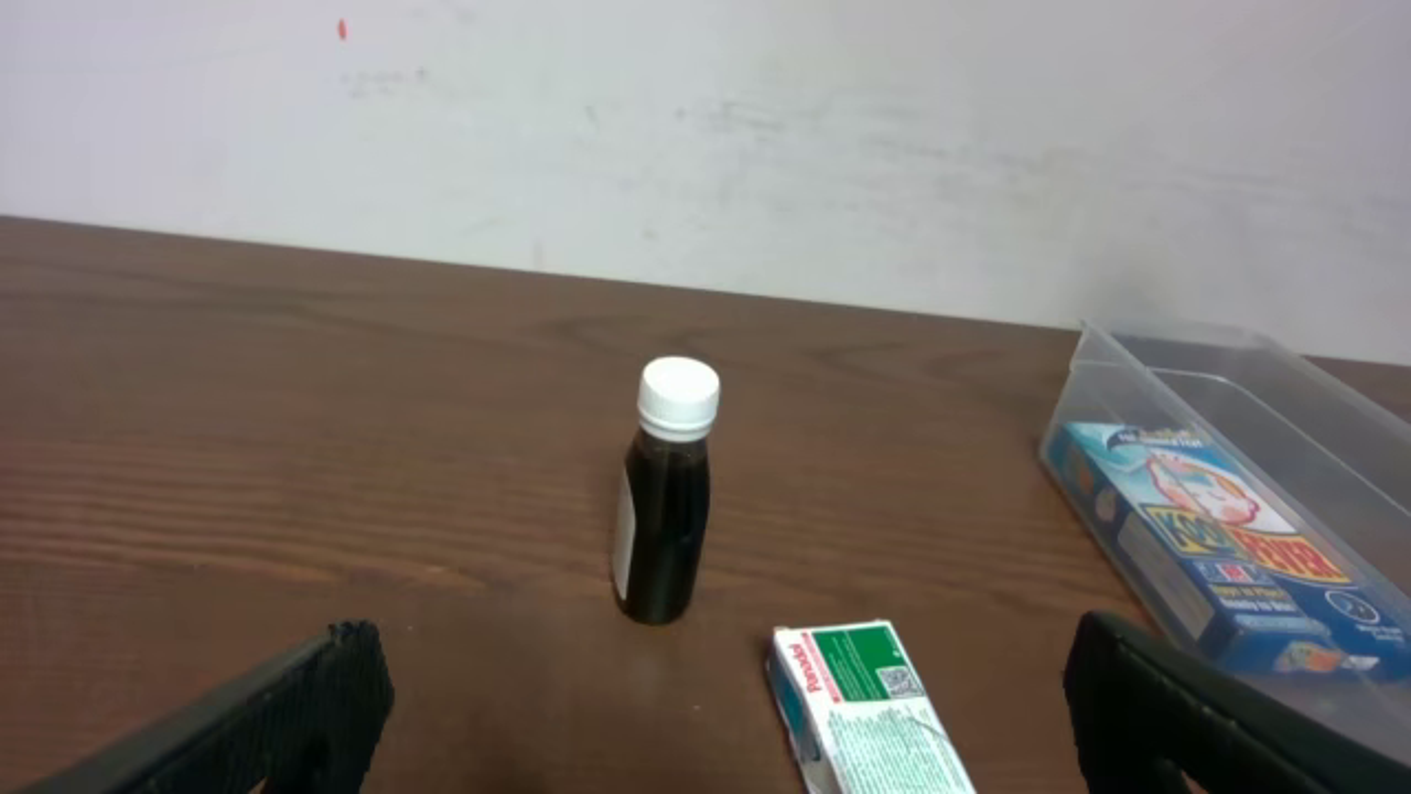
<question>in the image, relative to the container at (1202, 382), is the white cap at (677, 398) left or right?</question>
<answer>left</answer>
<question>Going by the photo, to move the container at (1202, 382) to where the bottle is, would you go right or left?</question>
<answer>left</answer>
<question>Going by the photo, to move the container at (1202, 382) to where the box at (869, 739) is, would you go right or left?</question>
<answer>left</answer>
